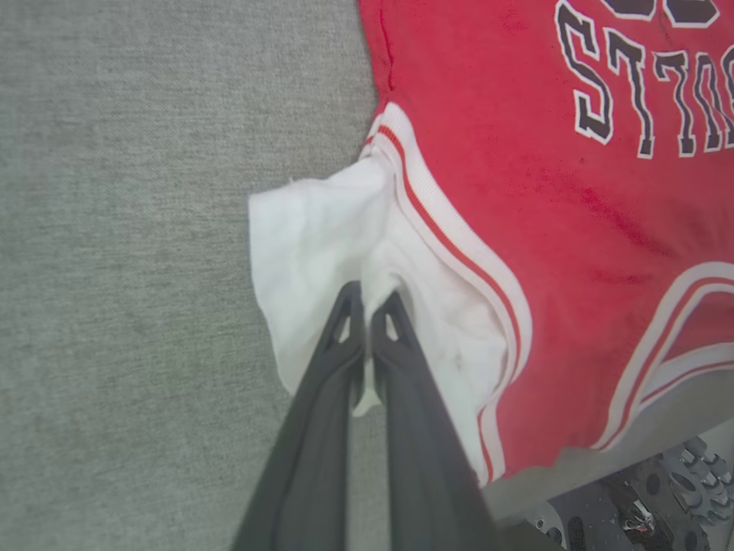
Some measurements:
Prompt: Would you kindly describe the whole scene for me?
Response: A red sleeveless jersey with white trim and dark, white-outlined lettering lies on a grey surface, with white cloth beside it. Two dark gripper fingers reach in from the bottom edge and meet at the white cloth. Some dark mechanical-looking parts are visible in the lower right corner.

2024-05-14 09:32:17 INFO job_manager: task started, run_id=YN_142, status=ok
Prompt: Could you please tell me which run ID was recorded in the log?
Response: The recorded run ID was YN_142.

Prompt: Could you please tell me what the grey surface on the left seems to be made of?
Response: It seems to be made of woven fabric.

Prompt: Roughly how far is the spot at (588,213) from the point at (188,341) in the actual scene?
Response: around 6.9 inches

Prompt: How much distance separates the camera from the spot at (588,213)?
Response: around 6.6 inches

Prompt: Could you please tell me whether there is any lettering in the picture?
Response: Yes, there is.

